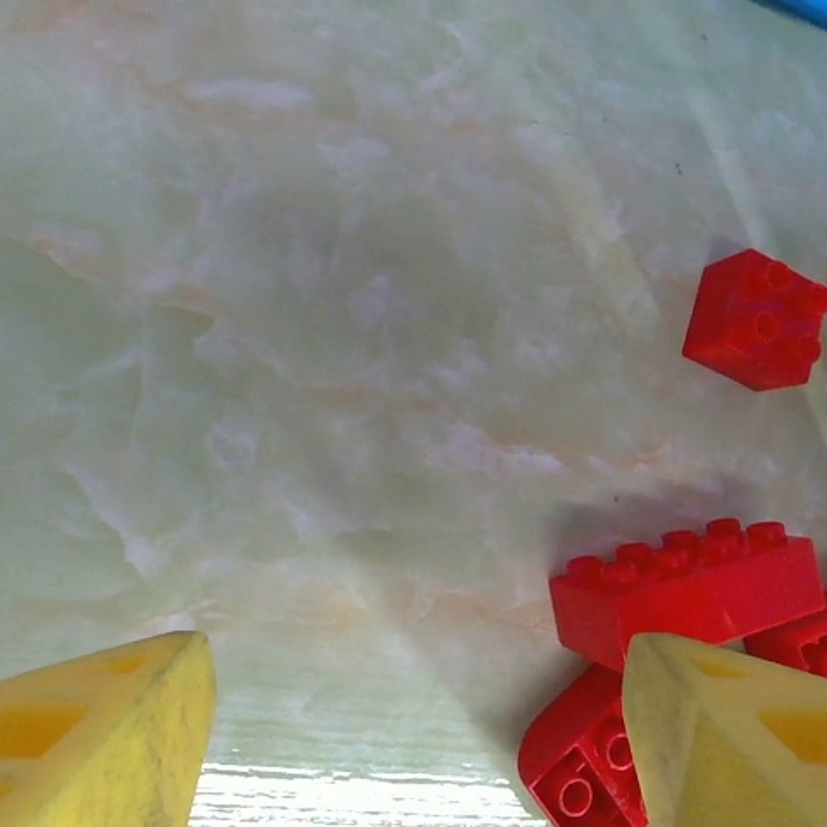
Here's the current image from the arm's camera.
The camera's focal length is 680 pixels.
- Can the hand, opened 16 mm, get around the small red brick?
- No
